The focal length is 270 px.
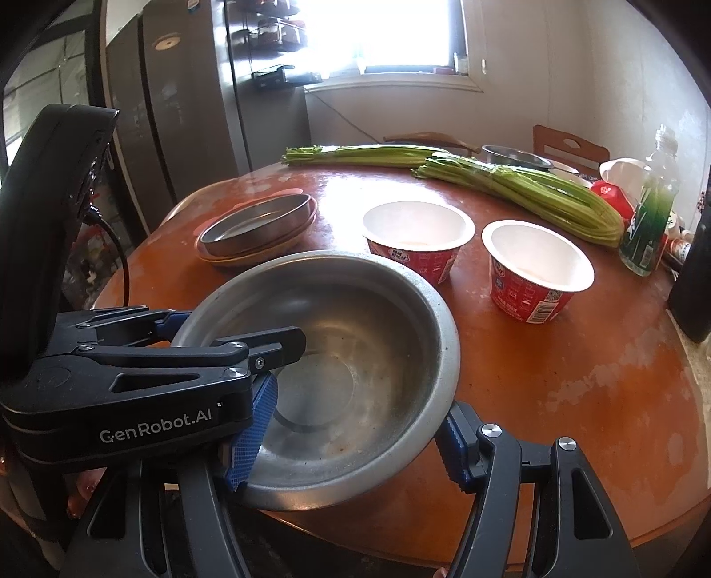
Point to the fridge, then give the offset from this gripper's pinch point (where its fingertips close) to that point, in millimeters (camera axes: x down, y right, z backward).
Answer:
(177, 111), offset (-827, -712, -616)

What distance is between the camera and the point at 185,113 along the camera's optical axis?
0.746 meters

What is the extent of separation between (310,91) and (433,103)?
2.146 feet

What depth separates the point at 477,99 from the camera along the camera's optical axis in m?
0.949

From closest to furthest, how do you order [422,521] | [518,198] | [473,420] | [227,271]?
[473,420] → [422,521] → [227,271] → [518,198]

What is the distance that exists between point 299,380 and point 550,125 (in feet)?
5.167

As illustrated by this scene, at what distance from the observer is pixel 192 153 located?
2.873 feet

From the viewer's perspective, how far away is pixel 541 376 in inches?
6.36

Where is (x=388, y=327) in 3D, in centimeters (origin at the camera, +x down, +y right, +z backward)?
(1.3, 2.1, -15.0)

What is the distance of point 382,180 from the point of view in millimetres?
485

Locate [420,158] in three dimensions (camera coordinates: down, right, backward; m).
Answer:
(-0.308, 0.148, -0.513)

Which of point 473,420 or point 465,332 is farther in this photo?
point 465,332

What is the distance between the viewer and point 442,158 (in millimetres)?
461

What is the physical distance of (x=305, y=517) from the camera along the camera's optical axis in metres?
0.114

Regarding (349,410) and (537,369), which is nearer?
(349,410)

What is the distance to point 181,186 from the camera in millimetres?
1014

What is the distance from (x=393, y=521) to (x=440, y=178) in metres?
0.530

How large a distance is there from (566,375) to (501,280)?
0.094 m
